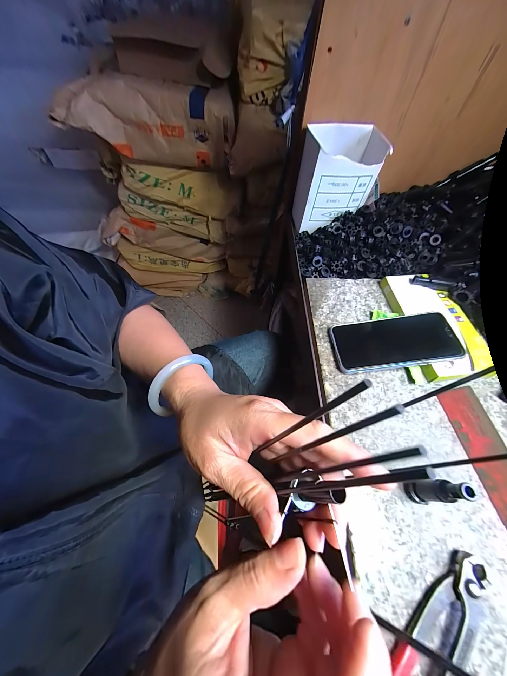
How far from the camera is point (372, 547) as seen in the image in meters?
0.223

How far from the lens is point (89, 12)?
2.802 feet

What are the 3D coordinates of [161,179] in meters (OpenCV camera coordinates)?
(-0.344, -0.592, 0.871)

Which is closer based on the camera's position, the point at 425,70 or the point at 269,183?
the point at 425,70

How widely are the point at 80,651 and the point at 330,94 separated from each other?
0.698 metres

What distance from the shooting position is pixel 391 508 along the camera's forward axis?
0.241m

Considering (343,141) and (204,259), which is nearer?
(343,141)

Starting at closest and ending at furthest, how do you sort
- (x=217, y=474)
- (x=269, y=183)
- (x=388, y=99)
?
1. (x=217, y=474)
2. (x=388, y=99)
3. (x=269, y=183)

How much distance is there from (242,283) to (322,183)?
0.925m

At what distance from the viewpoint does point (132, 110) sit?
2.325 ft

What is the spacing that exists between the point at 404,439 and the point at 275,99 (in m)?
1.006

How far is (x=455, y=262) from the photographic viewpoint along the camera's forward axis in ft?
1.315

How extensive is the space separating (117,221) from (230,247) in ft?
1.690

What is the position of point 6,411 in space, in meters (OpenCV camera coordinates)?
(-0.155, 0.047, 0.147)

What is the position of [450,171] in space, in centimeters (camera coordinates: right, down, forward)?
(40.4, -34.1, 47.9)

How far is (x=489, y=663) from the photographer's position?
19.0 centimetres

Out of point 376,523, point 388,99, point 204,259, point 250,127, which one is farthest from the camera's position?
point 204,259

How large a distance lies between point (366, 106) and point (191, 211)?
74.5 cm

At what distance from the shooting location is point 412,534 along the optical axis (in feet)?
0.758

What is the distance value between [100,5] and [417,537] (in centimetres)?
168.0

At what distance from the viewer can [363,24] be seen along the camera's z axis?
306 millimetres

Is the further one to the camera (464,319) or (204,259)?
(204,259)

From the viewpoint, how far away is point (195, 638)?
11.3cm
